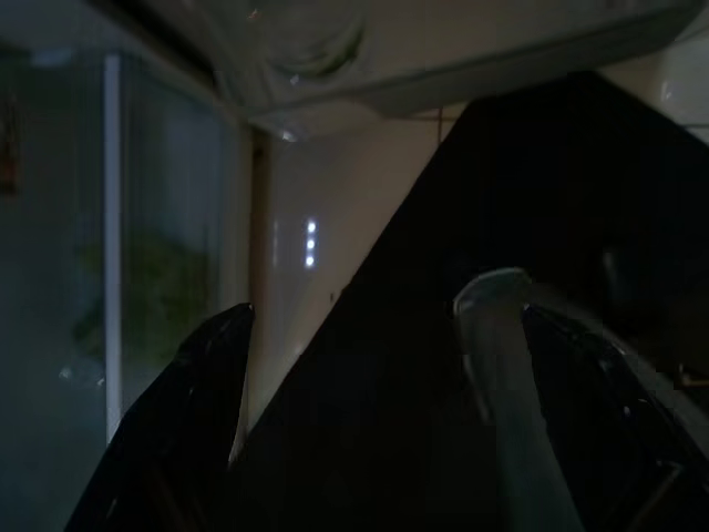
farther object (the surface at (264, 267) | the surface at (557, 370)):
the surface at (264, 267)
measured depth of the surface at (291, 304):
705 mm
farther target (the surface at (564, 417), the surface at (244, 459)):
the surface at (244, 459)
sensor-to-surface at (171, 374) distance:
82 mm
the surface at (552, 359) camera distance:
98 mm
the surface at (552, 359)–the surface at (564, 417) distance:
12 mm
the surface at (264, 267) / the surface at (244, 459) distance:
297 mm
